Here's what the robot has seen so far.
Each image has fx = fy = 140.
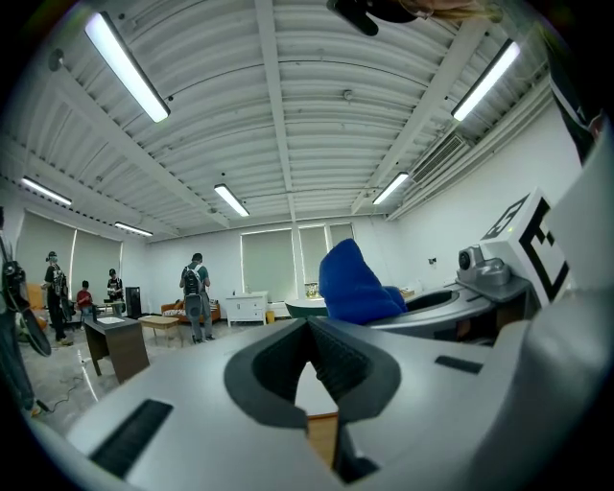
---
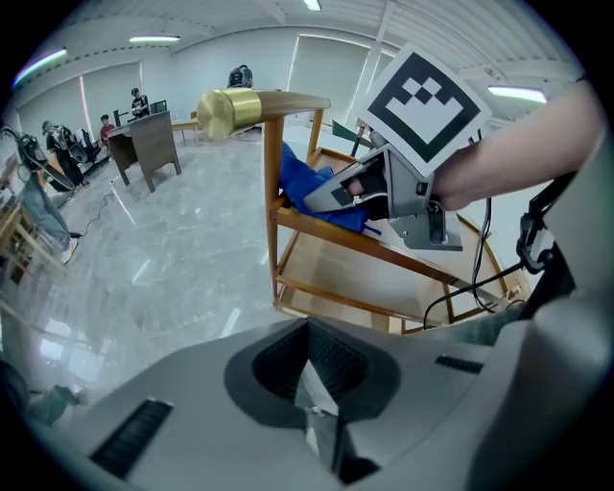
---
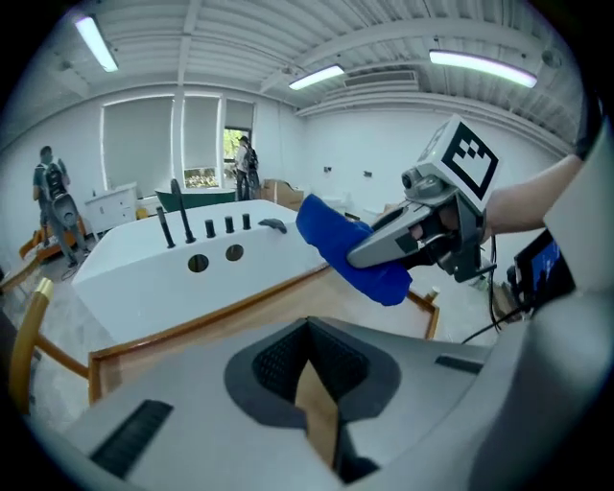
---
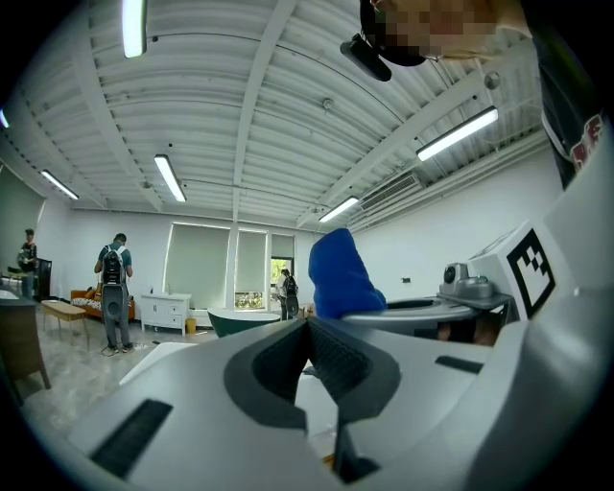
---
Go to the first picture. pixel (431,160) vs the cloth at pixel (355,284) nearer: the cloth at pixel (355,284)
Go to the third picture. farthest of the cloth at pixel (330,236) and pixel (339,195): pixel (339,195)
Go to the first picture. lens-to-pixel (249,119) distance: 1.3 m
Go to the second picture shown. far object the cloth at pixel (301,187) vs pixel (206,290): pixel (206,290)
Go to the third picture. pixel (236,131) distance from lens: 2.7 m
